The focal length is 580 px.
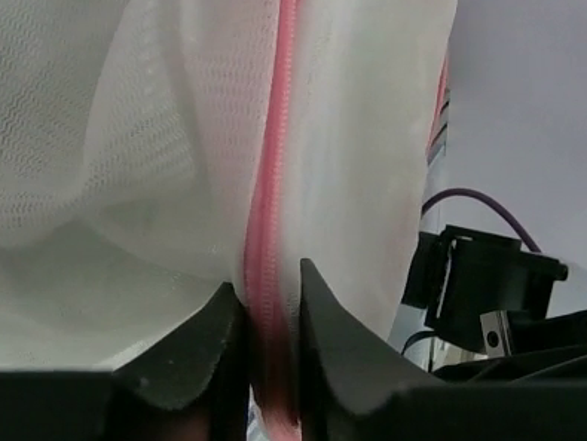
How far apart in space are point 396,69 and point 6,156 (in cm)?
12.5

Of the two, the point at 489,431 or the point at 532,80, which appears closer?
the point at 489,431

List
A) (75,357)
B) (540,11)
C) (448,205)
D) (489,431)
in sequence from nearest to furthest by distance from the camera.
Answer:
(489,431)
(75,357)
(540,11)
(448,205)

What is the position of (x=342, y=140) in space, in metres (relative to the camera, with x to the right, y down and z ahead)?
(0.015, -0.025, 0.183)

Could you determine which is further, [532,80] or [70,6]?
[532,80]

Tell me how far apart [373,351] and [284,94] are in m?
0.058

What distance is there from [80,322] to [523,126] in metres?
0.626

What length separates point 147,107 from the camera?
0.458 feet

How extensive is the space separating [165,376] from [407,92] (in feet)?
0.505

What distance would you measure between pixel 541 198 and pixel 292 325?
0.690m

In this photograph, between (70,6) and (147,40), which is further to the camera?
(70,6)

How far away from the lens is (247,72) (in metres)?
0.123

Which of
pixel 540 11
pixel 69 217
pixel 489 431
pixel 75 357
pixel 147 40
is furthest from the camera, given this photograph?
pixel 540 11

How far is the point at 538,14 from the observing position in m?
0.617

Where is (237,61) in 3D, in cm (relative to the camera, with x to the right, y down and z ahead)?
(-1.2, -3.4, 12.5)

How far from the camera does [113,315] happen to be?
19.3cm

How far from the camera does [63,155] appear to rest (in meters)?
0.160

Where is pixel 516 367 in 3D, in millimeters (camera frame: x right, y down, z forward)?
(72, 48, 193)

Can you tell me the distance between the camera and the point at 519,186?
0.740 m

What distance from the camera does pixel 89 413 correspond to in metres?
0.034

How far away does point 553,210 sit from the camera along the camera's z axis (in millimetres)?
736

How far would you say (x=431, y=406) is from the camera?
0.114 ft

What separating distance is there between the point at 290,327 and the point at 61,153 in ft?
0.281
